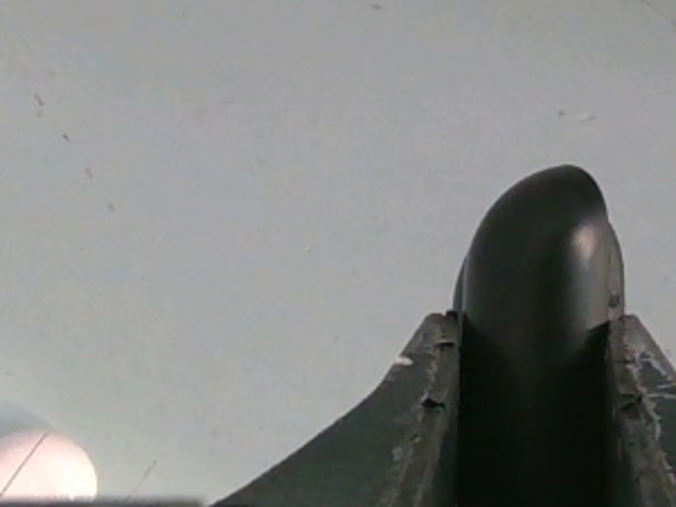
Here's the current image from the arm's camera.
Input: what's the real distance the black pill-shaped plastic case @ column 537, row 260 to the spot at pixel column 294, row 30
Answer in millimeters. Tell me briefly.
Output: Around 283 mm.
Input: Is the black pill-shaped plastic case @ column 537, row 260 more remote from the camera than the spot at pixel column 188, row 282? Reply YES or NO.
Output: NO
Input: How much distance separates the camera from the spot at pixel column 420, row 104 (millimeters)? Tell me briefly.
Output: Maybe 400 mm.
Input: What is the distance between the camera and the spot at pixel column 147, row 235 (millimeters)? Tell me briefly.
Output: 379 mm from the camera.
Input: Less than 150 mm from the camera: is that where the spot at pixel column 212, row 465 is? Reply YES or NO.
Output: NO
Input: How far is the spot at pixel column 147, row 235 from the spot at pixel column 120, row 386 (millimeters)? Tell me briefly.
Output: Looks like 55 mm.
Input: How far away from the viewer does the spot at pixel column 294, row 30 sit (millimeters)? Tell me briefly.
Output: Around 397 mm.
